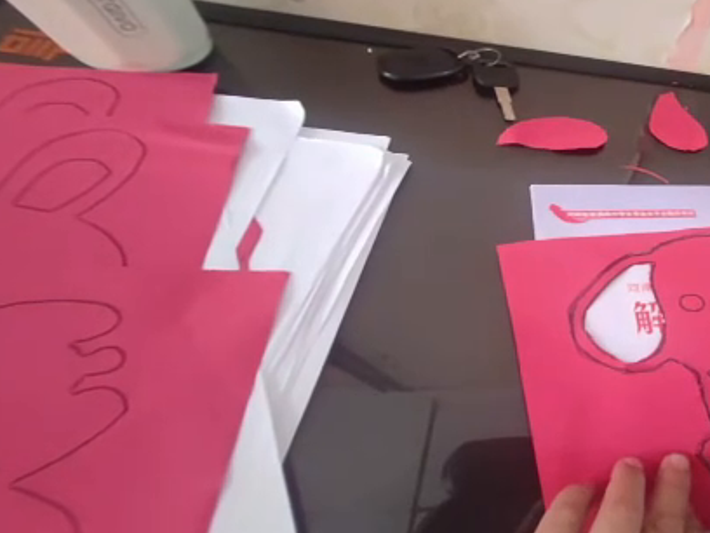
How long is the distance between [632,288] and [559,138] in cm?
15.2

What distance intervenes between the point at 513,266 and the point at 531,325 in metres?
0.05

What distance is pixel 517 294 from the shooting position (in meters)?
0.30

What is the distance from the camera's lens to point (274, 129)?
0.39 m

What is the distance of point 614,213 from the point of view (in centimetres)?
31.8

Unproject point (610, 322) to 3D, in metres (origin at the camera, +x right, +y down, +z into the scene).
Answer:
(0.126, 0.044, 0.285)

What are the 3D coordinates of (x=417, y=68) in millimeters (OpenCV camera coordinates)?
(35, -181, 403)

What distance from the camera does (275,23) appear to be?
1.518ft

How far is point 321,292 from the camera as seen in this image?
13.08 inches

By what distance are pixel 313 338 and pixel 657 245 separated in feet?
0.63

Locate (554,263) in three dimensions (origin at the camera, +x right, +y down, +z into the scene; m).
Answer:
(0.101, -0.001, 0.307)

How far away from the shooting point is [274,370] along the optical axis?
0.32 m

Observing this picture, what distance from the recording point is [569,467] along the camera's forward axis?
25.4 centimetres

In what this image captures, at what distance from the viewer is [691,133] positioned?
0.34 m

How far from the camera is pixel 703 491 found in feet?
0.75
